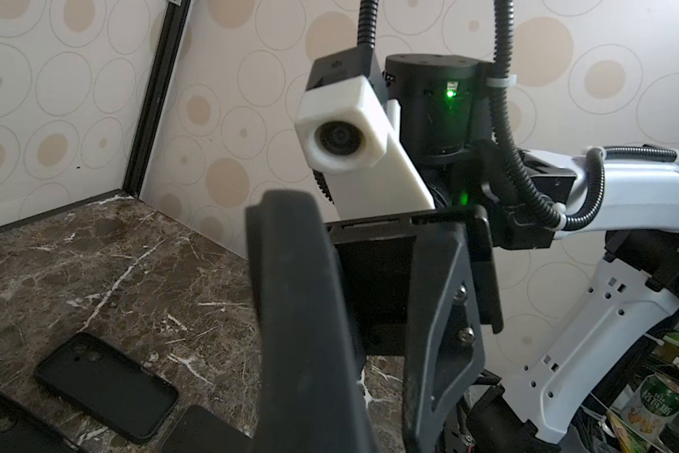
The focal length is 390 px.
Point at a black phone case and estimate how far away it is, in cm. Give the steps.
Location: (87, 370)
Endpoints: (54, 350), (163, 420)
Apparent size = √((163 − 54)² + (420 − 350)²) = 130 px
Real size ≈ 15.1 cm
Distance from the camera = focal length × real size / apparent size = 390 × 15.1 / 130 = 45.3 cm
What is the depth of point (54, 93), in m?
0.636
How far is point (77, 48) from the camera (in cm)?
64.1
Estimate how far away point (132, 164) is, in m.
0.881
